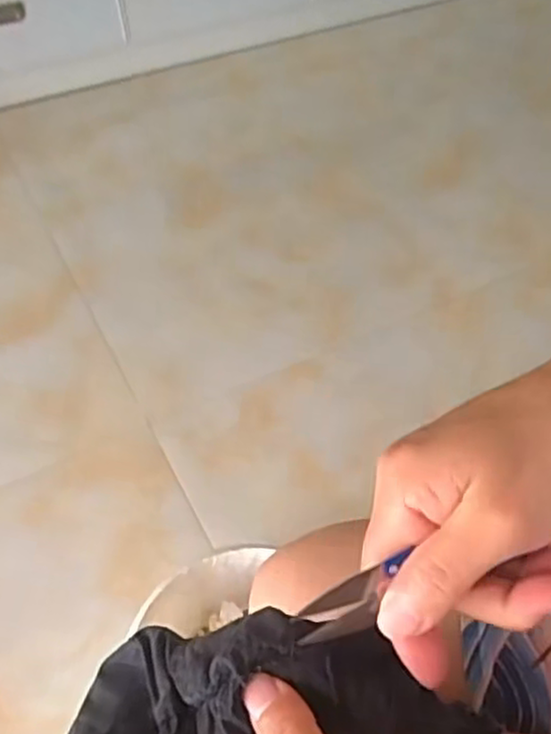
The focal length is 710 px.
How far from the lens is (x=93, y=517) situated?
91.2 centimetres

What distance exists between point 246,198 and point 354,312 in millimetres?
301

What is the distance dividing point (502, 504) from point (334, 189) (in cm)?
114.0

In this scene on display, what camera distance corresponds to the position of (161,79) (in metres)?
1.55

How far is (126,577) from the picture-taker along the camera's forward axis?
2.784 feet

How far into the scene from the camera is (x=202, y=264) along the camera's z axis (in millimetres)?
1192

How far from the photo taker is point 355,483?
3.040 ft

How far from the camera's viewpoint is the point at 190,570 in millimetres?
715

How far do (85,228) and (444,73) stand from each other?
0.90 meters

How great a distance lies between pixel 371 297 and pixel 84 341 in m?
0.46

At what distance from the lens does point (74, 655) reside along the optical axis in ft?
2.60

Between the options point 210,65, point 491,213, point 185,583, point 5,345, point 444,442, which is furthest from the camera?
point 210,65

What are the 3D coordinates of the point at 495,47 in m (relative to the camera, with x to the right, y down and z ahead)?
(0.529, -0.754, 1.715)

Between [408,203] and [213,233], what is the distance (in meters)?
0.34

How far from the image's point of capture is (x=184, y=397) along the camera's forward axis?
102.3 cm

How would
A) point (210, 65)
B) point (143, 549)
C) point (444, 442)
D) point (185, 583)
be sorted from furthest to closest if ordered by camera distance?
point (210, 65) > point (143, 549) > point (185, 583) > point (444, 442)

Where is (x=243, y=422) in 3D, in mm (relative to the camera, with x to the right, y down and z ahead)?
(-42, 83, 1014)

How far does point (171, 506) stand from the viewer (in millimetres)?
898

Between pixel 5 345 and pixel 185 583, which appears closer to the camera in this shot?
pixel 185 583

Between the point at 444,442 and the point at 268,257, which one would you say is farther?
the point at 268,257

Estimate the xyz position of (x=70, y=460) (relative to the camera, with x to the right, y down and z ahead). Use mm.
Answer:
(-265, 126, 950)

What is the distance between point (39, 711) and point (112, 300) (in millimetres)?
609

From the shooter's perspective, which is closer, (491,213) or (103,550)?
(103,550)
